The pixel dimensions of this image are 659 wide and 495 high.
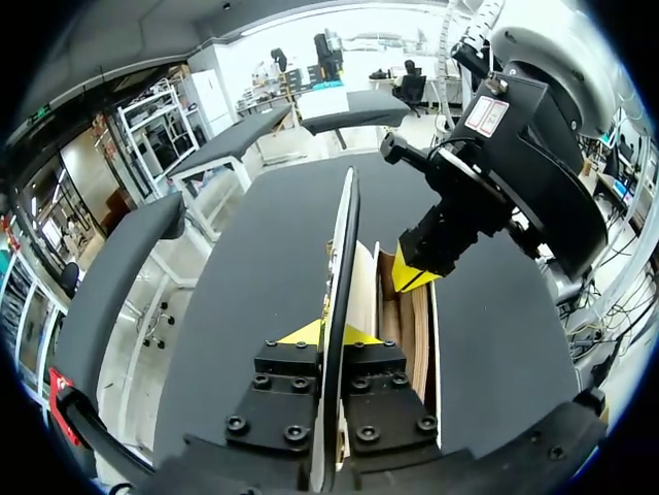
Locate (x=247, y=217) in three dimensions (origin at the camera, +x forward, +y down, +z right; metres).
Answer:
(0.558, -0.076, -0.220)

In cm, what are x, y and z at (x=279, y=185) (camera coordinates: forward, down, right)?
(64.6, -18.6, -15.3)

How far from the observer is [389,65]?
3496 mm

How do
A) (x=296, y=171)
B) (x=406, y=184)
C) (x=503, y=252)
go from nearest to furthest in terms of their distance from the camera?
(x=503, y=252)
(x=406, y=184)
(x=296, y=171)

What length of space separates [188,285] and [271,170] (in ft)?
4.284

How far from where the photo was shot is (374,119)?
1.218 m

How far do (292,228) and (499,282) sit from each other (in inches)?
16.85

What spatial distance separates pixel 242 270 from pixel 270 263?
6.3 cm

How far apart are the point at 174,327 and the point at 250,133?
1572 millimetres

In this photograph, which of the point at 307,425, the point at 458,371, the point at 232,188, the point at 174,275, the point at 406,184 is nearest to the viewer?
the point at 307,425

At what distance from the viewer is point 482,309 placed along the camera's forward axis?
0.257 metres

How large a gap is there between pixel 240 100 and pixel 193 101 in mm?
1288

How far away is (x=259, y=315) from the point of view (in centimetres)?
33.8

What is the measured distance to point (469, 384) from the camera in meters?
0.193

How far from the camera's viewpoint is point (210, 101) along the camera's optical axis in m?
3.537

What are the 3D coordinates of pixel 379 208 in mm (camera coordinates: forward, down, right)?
(466, -80, 110)

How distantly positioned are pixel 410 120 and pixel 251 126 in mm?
3210

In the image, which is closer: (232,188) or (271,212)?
(271,212)

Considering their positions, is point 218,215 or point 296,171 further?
point 218,215

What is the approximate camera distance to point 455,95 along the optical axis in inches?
132.37

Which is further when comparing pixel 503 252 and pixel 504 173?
pixel 503 252

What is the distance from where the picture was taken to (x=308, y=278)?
1.220 ft

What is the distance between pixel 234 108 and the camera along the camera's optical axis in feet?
13.579
